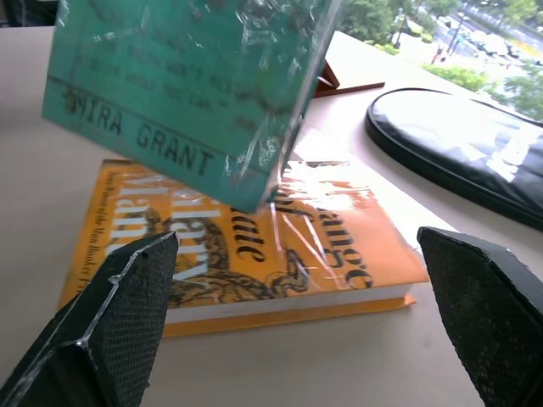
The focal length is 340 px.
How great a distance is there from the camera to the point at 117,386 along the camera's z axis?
0.062 meters

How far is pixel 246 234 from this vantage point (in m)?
0.215

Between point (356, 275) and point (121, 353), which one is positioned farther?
point (356, 275)

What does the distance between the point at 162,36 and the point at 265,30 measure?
0.046 meters

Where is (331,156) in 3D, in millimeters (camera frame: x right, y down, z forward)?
(65, -48, 342)

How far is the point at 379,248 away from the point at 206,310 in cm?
11.8

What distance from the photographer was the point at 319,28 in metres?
0.146

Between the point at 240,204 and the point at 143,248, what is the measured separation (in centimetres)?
8.2

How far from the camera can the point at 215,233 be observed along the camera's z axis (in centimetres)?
21.3

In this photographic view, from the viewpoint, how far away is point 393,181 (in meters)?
0.318

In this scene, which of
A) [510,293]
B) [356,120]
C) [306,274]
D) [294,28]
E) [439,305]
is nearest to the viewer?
[510,293]

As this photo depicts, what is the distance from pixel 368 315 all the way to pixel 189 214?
132 millimetres

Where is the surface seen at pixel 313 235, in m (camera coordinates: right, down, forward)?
(0.031, 0.021, 0.222)

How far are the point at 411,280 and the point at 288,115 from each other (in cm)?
12.7

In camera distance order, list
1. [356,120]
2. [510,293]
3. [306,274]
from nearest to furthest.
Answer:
[510,293] → [306,274] → [356,120]

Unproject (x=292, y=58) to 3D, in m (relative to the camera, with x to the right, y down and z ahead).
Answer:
(0.011, -0.064, 0.147)

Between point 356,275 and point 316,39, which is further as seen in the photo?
point 356,275

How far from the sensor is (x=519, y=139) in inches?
14.27

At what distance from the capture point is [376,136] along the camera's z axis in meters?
0.356

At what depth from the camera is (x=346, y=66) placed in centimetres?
53.0

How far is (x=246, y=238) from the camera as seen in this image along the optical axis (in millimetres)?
213

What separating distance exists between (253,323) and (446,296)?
4.98 inches
